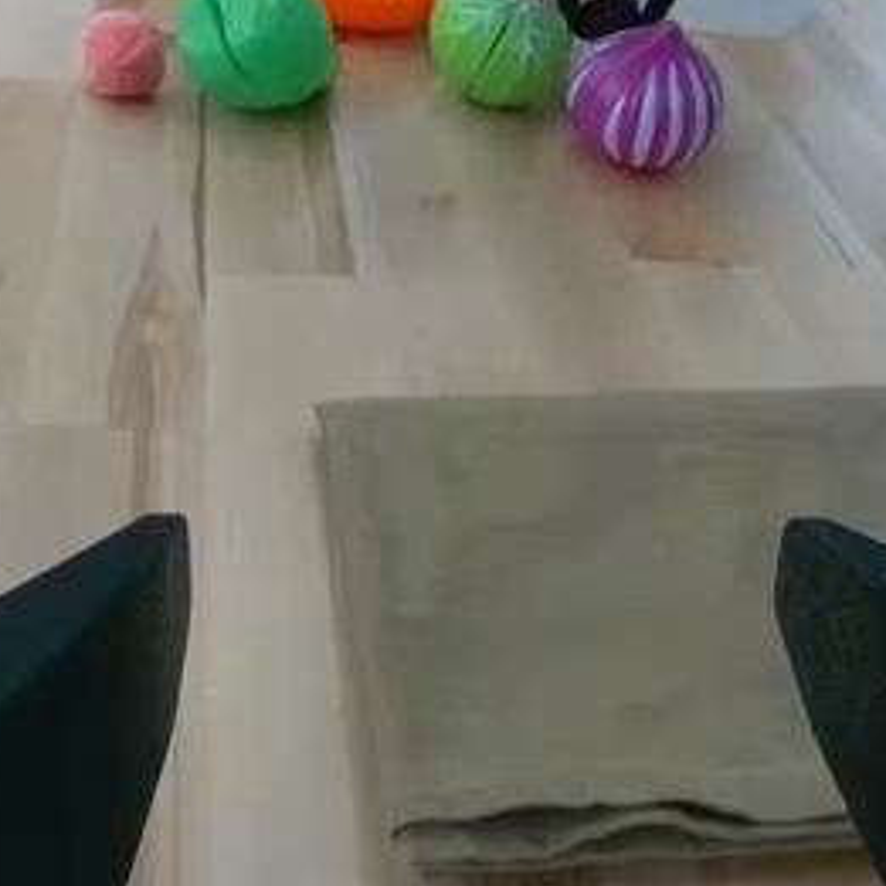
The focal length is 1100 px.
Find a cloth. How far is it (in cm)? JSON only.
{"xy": [551, 524], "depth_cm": 25.0}
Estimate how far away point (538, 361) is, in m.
0.298
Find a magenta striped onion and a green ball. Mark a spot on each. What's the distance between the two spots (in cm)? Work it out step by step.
Magenta striped onion: pixel (646, 100), depth ≈ 35.9 cm
Green ball: pixel (256, 39), depth ≈ 35.1 cm
Offset in the image plane ≈ 12.8 cm
Depth offset = 35.9 - 35.1 = 0.8 cm
Distance = √(offset in the image plane² + depth offset²) = √(12.8² + 0.8²) = 12.8 cm
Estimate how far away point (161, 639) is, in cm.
9.4
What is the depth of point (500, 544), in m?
0.243
